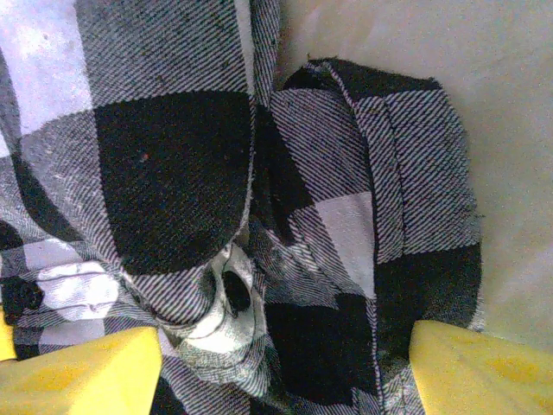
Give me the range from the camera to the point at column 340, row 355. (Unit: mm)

Estimated at 109 mm.

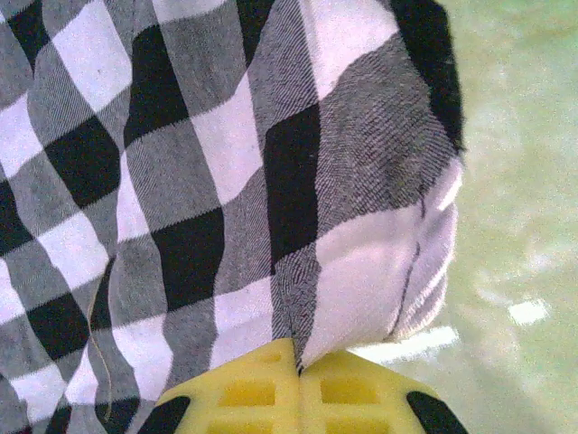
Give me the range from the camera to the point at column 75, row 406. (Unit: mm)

Estimated at 218 mm.

